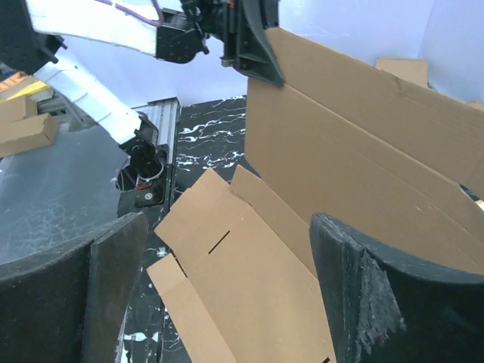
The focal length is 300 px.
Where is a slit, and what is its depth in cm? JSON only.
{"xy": [225, 234], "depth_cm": 55.0}
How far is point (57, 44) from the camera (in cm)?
49.1
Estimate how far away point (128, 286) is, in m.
0.12
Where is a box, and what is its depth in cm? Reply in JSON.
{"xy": [34, 132], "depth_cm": 85.9}
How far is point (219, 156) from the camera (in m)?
0.75
